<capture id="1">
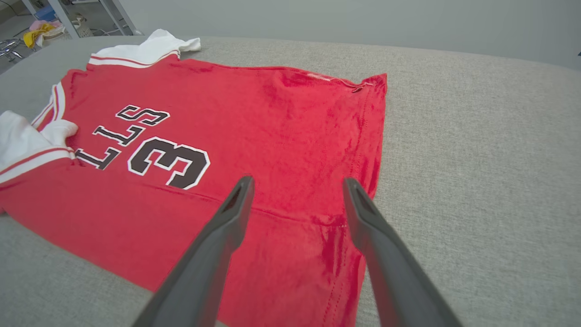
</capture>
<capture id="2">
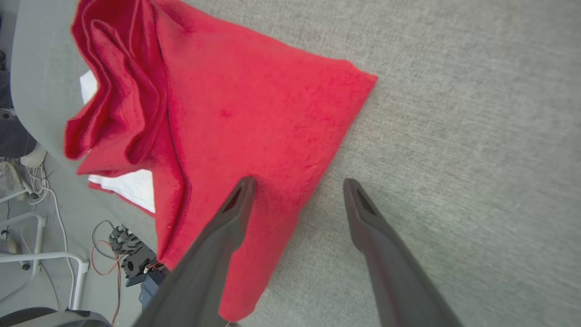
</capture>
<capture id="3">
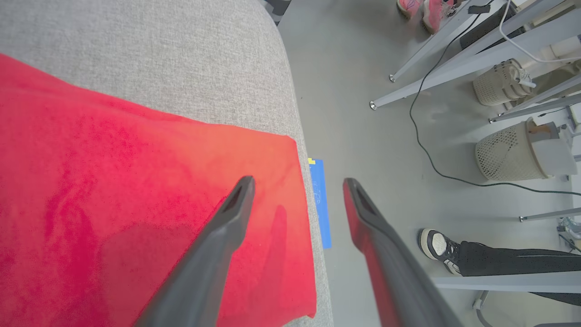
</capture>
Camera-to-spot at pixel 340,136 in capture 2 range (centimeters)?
Close to 11.7 cm.
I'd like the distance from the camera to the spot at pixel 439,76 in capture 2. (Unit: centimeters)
That's 10.2 cm.
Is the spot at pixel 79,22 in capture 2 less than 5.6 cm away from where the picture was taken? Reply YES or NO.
NO
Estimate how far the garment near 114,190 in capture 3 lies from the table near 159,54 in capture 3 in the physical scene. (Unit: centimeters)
My estimate is 11.7 cm.
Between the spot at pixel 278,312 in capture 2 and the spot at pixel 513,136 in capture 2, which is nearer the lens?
The spot at pixel 513,136 in capture 2 is nearer the lens.
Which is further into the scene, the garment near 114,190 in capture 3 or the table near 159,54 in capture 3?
The table is farther.
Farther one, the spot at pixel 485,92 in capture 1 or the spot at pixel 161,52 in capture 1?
My answer is the spot at pixel 161,52 in capture 1.
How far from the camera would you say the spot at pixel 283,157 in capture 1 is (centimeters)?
Its depth is about 20.2 cm.
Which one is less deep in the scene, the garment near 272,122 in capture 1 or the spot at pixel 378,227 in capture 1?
The spot at pixel 378,227 in capture 1 is closest.
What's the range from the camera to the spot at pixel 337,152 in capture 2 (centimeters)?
12.4 cm from the camera.
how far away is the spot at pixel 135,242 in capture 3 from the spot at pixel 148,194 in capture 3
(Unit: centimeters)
Estimated: 3.2 cm.
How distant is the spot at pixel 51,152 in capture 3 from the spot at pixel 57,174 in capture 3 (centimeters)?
Around 1.4 cm.
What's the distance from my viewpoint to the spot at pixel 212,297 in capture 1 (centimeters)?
Looks like 6.2 cm.
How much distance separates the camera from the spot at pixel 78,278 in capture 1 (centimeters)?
Around 17.2 cm.
